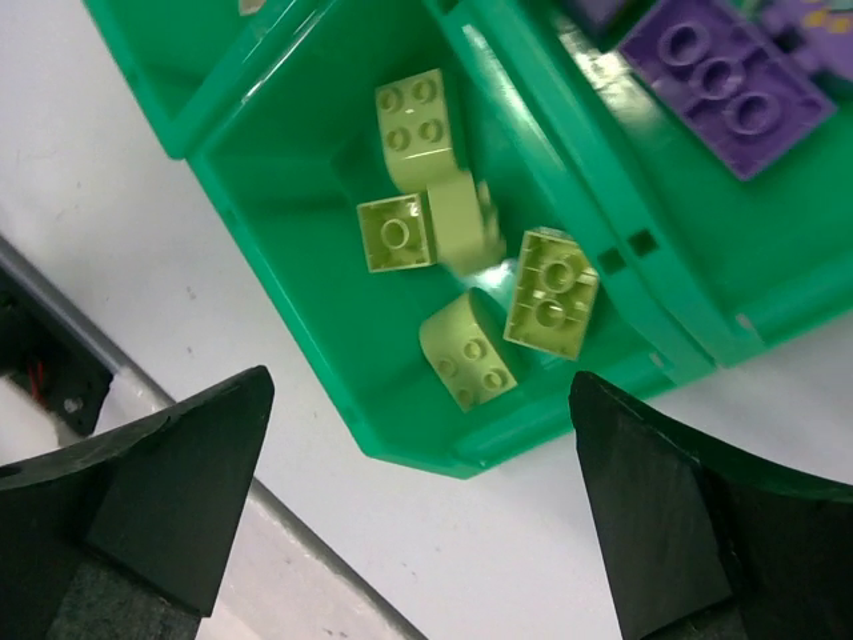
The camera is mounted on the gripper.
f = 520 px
hmm, the purple lego seen at (x=727, y=80)... left of my hand or right? Tell me briefly.
Right!
Compute the distance along the gripper's forward axis from the finger tips to the purple lego seen at (x=727, y=80). (Unit: mm) Tell me briefly.
88 millimeters more.
